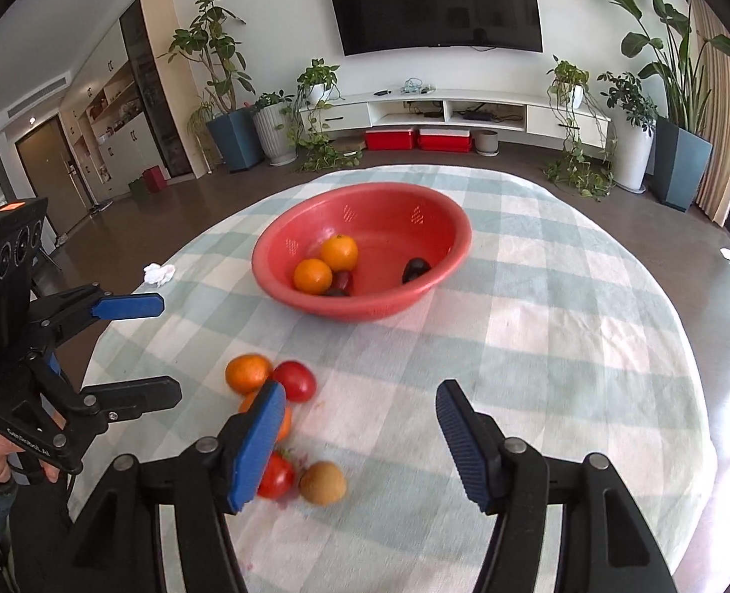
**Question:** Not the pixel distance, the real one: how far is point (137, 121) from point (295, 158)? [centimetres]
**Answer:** ~221 cm

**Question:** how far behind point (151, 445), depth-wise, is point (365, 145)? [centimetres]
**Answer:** ~189 cm

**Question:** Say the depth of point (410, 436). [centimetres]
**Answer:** ~18 cm

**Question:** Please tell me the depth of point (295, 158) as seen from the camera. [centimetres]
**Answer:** ~223 cm

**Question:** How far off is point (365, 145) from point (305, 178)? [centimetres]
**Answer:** ~55 cm

